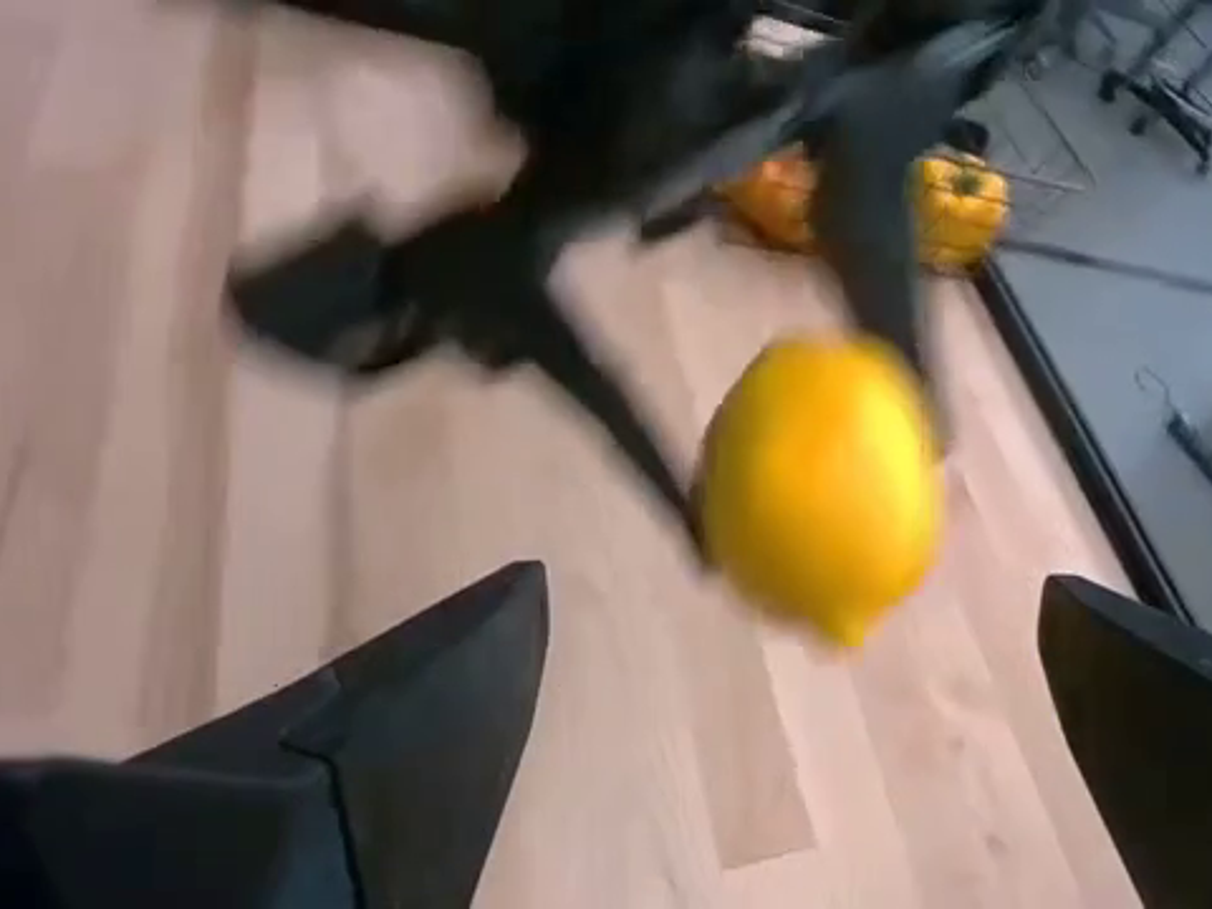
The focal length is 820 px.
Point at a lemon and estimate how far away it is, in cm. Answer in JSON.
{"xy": [819, 481], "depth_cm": 14.9}
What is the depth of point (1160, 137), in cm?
383.6
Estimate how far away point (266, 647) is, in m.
0.32
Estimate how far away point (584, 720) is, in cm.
35.5
